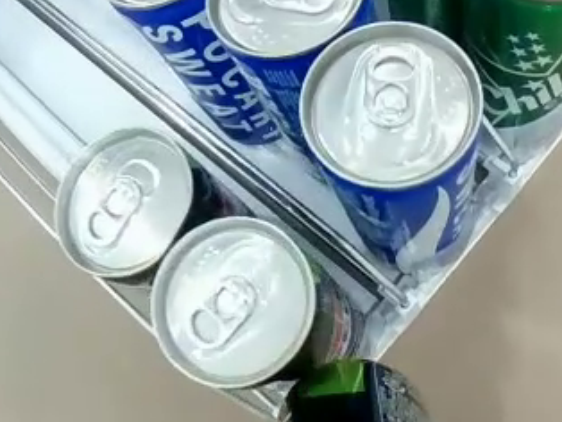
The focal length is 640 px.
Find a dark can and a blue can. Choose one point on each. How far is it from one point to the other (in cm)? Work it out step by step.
Dark can: pixel (246, 315), depth ≈ 19.1 cm
Blue can: pixel (392, 97), depth ≈ 17.5 cm
Gap in the image plane ≈ 7.5 cm
Depth gap = 19.1 - 17.5 = 1.6 cm
Distance = sqrt(gap in the image plane^2 + depth gap^2) = sqrt(7.5^2 + 1.6^2) = 7.7 cm
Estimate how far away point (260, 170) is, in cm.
32.4
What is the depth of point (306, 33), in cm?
18.3
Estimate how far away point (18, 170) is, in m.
0.349
